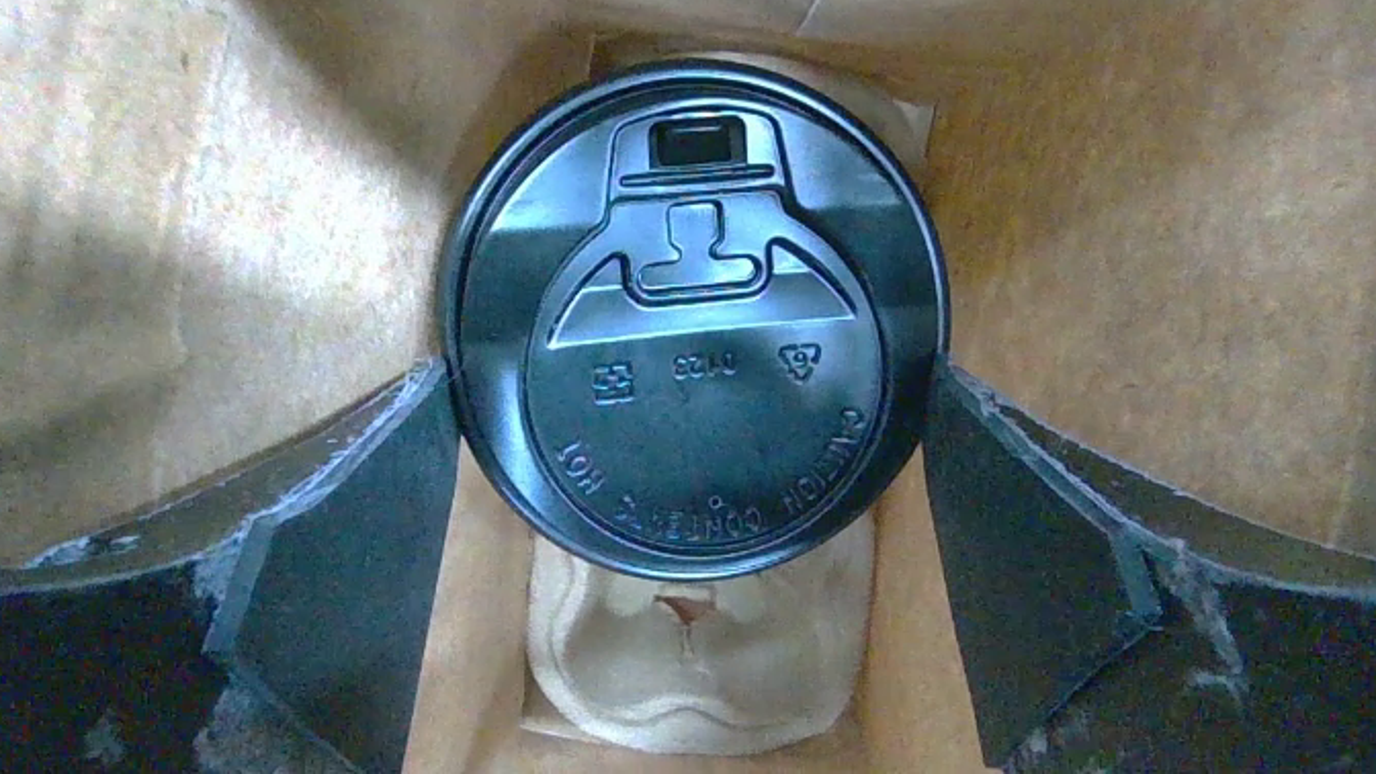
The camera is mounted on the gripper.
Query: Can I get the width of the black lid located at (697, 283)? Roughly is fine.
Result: around 7 centimeters
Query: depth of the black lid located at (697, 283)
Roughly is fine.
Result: around 13 centimeters
